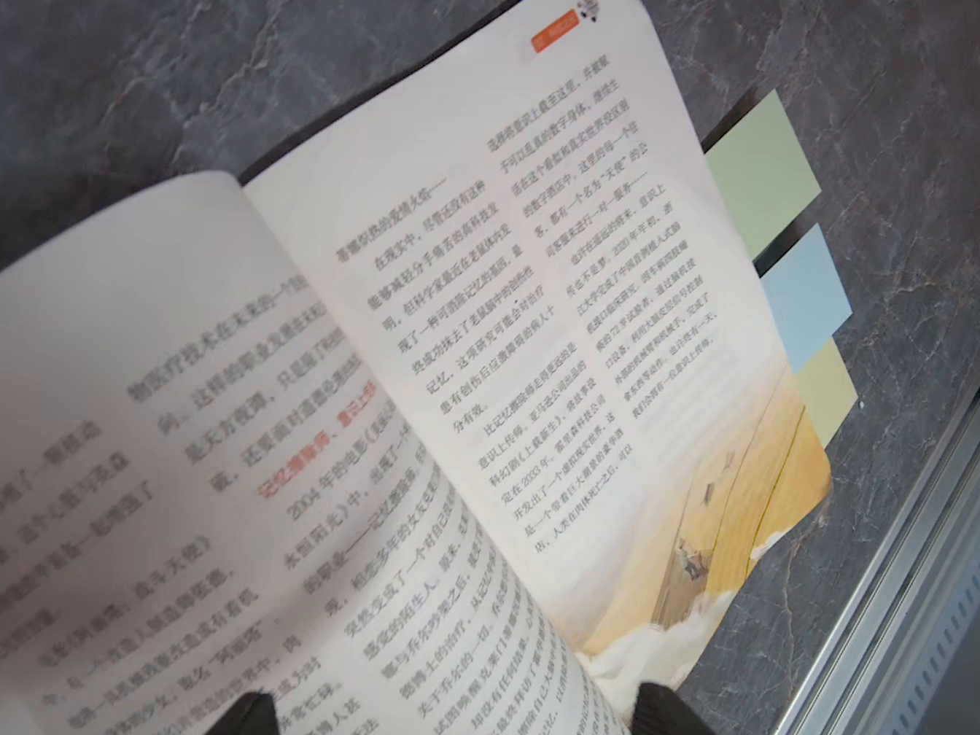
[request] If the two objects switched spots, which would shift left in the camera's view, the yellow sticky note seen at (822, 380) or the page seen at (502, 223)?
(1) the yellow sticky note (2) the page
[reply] 1
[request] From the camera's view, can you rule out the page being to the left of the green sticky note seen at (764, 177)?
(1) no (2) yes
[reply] 1
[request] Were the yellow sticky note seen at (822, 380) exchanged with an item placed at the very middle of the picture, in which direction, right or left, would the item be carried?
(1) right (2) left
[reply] 1
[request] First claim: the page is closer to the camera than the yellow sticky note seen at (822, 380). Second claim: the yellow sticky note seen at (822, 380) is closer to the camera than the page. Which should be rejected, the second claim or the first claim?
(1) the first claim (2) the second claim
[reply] 2
